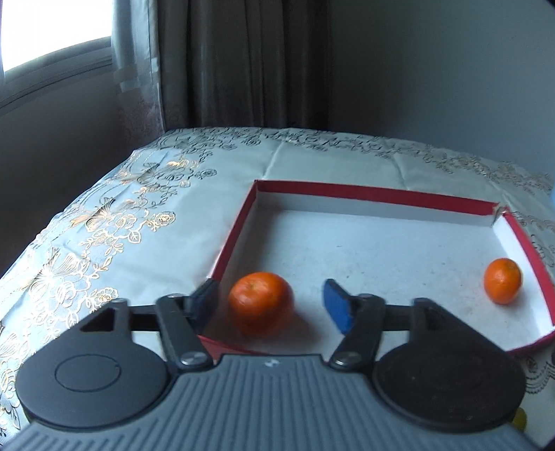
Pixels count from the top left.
> I'd like the distance from the camera to the blurred mandarin at x=261, y=301.
15.7 cm.
> Of the two, the surface at x=399, y=59 and the surface at x=375, y=197, which one is farther back?
The surface at x=399, y=59.
> what depth is the red tray at x=369, y=193 at
26.9 cm.
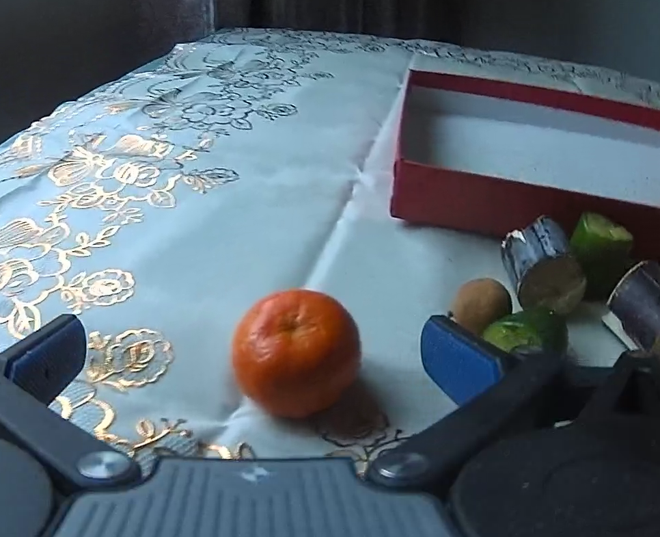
> I'd like the distance from the camera to the tangerine at x=296, y=354.
16.1 cm.
> Of the two, the surface at x=590, y=146 and the surface at x=387, y=403, which one is farther back?
The surface at x=590, y=146.
> what depth is the box at x=529, y=96 at
39.1 cm.
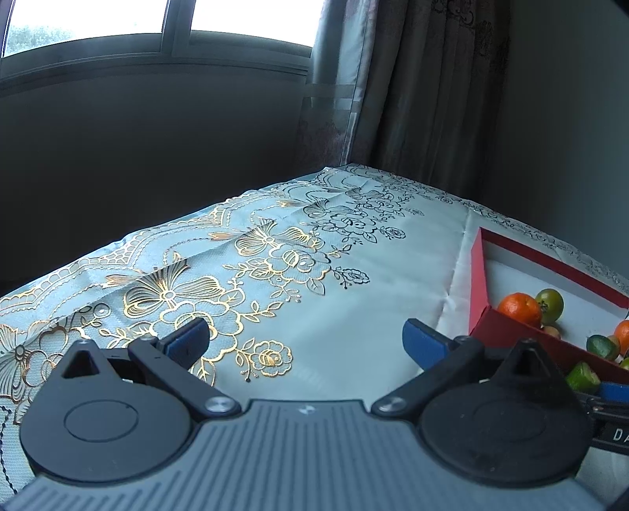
> I'd like the distance from the camera to the flowery cloth at x=275, y=275.
24.3 cm.
> Of the two, the box at x=478, y=291 and the surface at x=267, y=217, which one is farther back?
The surface at x=267, y=217.
> what depth is the surface at x=447, y=269 at
29.2 cm.
